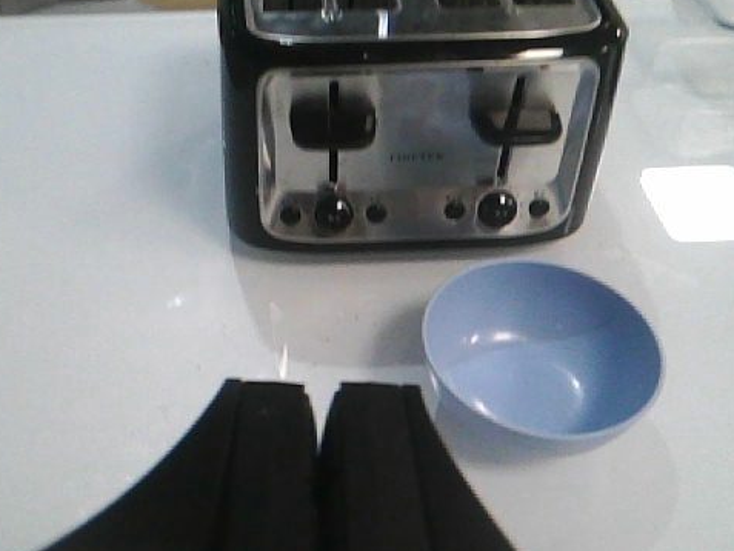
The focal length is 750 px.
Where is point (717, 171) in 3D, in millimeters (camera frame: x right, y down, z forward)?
(293, -87, 654)

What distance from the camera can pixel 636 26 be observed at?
0.84 m

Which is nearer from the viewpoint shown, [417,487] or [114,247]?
[417,487]

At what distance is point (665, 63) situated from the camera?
78.3 cm

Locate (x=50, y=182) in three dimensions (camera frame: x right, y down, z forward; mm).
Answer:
(-265, -78, 619)

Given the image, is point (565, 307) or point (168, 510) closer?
point (168, 510)

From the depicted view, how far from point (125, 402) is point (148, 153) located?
0.874 ft

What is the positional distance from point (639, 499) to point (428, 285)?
19.5 centimetres

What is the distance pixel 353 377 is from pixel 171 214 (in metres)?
0.22

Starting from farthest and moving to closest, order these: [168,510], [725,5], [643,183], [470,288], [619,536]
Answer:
[725,5] → [643,183] → [470,288] → [619,536] → [168,510]

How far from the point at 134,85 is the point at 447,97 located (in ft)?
1.27

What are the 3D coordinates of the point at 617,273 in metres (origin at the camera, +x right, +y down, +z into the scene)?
(0.182, -0.002, 0.564)

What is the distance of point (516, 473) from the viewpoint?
44.5cm

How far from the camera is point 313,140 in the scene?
46.7 cm

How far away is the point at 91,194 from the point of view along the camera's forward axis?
2.001 feet

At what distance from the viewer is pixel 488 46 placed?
1.486 ft

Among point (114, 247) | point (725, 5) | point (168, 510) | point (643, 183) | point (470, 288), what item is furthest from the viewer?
point (725, 5)

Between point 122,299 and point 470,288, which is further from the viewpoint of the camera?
point 122,299

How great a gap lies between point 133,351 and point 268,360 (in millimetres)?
91

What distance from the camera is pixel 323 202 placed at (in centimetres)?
52.4

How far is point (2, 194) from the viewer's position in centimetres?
60.6

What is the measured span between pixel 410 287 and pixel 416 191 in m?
0.07

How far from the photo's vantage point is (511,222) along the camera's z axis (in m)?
0.54
